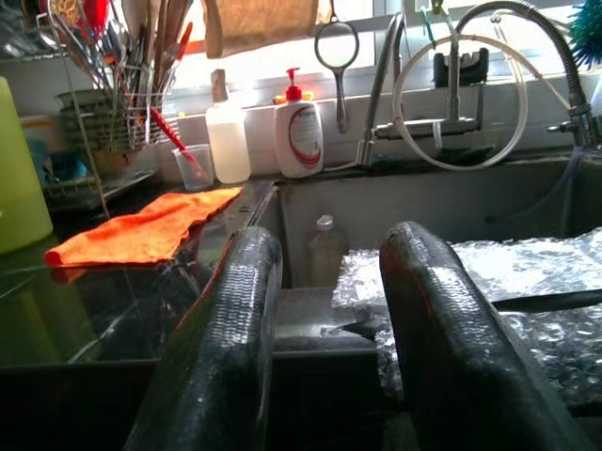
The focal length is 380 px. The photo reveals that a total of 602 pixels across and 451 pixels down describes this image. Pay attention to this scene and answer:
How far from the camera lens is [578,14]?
1.605 feet

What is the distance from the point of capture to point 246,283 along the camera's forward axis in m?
0.07

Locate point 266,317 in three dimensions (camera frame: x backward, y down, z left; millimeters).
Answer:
(-70, 17, 7)

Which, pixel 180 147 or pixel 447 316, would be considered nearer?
pixel 447 316

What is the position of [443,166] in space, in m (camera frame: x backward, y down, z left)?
(-0.631, -0.096, -0.233)

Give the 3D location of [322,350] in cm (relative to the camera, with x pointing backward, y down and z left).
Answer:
(-20.8, 7.1, -1.0)

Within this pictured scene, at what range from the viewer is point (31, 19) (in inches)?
19.95

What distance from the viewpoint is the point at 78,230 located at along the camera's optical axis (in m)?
0.51

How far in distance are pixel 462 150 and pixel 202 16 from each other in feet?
1.69

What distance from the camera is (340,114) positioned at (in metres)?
0.69

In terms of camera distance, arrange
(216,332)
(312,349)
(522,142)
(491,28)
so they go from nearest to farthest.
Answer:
(216,332) → (312,349) → (491,28) → (522,142)

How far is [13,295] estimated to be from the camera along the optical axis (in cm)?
34.5

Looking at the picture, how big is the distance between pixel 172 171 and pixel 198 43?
0.24m

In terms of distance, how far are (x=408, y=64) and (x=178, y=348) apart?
2.157 feet

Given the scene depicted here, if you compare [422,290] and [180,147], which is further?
[180,147]

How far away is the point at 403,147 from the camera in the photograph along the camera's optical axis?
26.32 inches

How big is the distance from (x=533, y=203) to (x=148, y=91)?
678mm

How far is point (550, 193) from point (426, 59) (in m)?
0.32

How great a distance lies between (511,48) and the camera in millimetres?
596

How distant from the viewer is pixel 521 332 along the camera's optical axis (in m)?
0.20

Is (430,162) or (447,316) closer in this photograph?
(447,316)

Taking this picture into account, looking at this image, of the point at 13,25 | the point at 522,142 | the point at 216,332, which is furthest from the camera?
the point at 522,142

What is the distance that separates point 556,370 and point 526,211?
1.848ft
